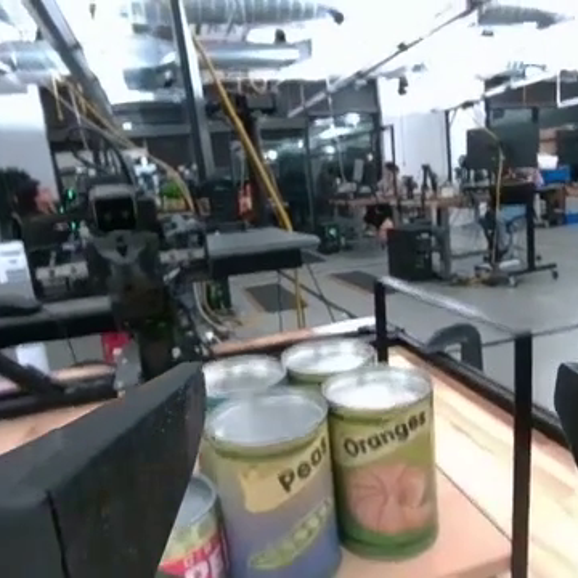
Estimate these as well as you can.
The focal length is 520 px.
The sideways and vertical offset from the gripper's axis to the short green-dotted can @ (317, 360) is 2.8cm to the left and 12.4cm down.
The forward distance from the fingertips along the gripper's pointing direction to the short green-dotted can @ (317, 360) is 24.3cm.
